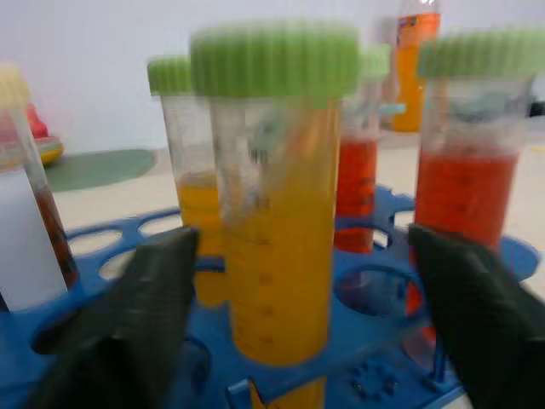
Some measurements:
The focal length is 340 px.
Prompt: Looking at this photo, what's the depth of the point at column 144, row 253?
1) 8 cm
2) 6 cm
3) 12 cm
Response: 1

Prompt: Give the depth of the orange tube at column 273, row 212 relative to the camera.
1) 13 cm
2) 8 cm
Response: 2

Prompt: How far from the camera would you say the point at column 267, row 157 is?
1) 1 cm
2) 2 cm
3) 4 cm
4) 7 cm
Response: 4

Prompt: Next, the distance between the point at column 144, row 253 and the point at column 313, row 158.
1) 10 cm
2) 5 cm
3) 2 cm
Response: 2

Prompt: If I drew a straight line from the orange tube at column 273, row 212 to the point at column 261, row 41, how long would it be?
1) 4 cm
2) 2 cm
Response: 1

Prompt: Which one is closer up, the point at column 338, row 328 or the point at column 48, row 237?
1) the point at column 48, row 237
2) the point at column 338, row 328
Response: 2

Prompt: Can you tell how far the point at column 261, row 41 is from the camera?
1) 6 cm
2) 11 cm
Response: 1

